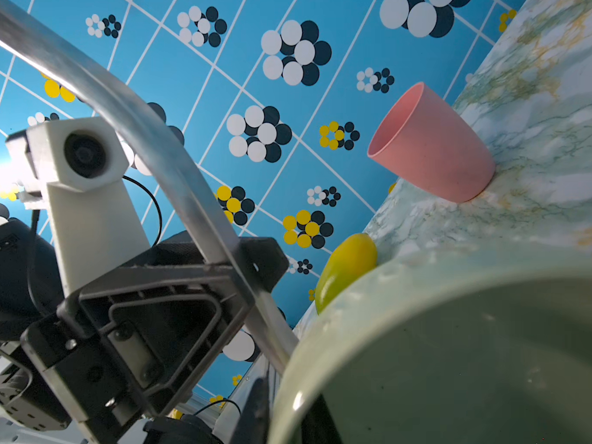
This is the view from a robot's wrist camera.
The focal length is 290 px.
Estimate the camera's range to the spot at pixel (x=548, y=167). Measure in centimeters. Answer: 24.6
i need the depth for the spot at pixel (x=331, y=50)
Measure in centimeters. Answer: 51.1
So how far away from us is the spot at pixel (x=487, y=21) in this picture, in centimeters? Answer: 50.2
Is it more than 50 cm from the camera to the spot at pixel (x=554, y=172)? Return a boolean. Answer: False
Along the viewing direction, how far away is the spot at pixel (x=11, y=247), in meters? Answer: 0.173
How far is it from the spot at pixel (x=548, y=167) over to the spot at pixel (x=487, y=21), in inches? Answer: 15.1
